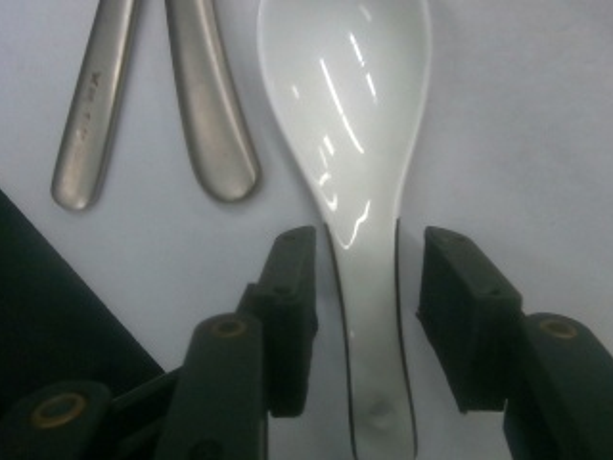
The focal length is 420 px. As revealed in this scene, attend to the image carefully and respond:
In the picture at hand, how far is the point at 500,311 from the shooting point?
0.068 metres

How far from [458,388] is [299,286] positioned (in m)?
0.035

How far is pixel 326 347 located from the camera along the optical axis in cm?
11.8

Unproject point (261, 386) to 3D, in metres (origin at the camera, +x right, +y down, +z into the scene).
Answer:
(-0.006, 0.020, 0.053)

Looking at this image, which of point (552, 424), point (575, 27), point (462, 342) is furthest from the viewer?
point (575, 27)

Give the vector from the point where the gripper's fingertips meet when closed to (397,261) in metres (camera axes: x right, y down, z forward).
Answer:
(0.010, 0.002, 0.004)

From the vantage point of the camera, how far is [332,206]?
0.353 ft

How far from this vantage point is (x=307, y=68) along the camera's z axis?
88mm

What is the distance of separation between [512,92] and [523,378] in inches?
3.29

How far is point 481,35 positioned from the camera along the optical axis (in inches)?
4.45

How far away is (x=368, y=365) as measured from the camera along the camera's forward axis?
0.115m

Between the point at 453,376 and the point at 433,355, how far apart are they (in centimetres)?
4.0

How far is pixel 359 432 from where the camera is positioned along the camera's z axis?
0.380 ft

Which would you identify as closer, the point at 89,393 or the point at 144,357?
the point at 89,393

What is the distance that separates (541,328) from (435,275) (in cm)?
2.4

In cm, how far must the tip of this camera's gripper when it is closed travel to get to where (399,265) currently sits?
1.2

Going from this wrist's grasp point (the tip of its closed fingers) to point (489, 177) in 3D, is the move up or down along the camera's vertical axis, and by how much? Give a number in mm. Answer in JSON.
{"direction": "up", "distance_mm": 21}

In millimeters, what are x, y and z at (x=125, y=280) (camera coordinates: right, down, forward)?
(-51, 15, 122)

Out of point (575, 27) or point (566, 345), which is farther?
point (575, 27)

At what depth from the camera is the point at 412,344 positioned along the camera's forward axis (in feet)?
0.382

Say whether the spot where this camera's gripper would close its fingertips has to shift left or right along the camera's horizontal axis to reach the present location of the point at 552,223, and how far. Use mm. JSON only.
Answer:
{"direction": "right", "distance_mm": 53}

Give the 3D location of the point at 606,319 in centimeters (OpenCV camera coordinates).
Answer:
(8.5, 2.5, 11.2)

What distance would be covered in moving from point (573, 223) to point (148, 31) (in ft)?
0.431

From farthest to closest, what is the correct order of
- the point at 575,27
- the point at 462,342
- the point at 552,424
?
the point at 575,27, the point at 462,342, the point at 552,424

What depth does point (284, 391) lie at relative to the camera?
6.9 centimetres

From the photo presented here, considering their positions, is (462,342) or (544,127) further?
(544,127)

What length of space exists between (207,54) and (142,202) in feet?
0.147
